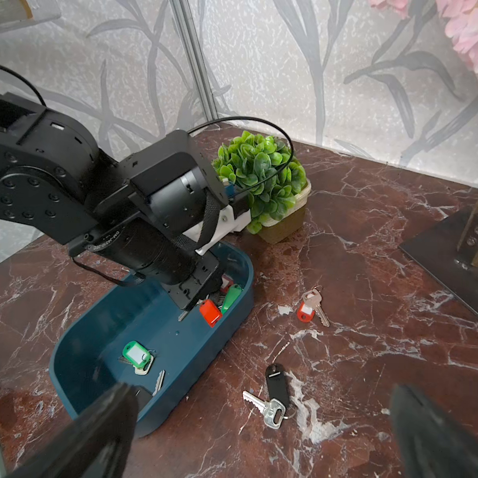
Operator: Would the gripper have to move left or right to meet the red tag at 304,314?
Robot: right
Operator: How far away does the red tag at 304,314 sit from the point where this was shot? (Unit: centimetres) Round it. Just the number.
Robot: 36
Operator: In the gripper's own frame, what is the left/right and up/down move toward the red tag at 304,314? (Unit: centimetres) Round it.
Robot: right 5, then down 16
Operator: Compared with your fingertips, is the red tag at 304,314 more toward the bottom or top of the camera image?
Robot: top
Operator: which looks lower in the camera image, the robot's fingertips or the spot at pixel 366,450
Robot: the spot at pixel 366,450
